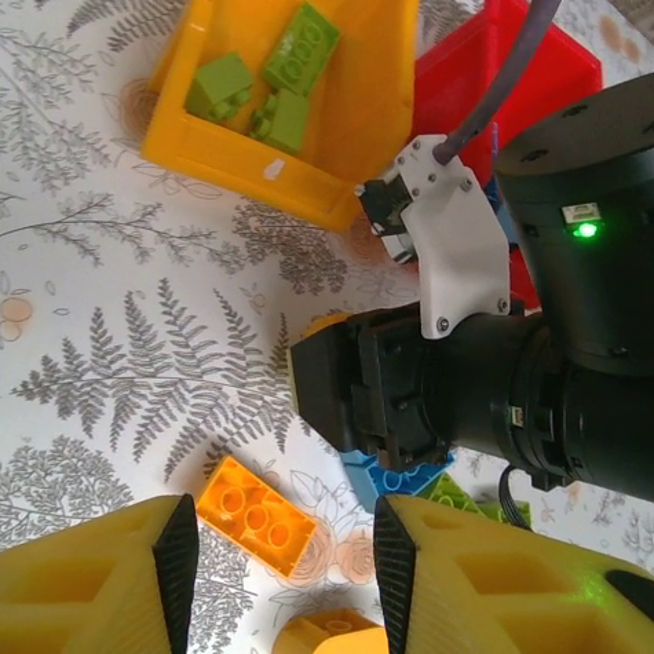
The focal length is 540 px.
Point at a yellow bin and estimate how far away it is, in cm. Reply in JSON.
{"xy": [361, 97], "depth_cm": 30.3}
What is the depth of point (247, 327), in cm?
29.9
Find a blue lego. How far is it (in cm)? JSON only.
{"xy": [371, 481], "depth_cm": 29.7}
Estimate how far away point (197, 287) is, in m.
0.288
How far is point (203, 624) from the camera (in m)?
0.263
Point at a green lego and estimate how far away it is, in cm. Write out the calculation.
Location: (296, 62)
Edges: (281, 39), (325, 65)
Apparent size = sqrt((325 - 281)^2 + (65 - 39)^2) = 51 px
Physical size: about 3.2 cm
Distance from the camera = focal length * physical size / apparent size = 540 * 3.2 / 51 = 33.9 cm
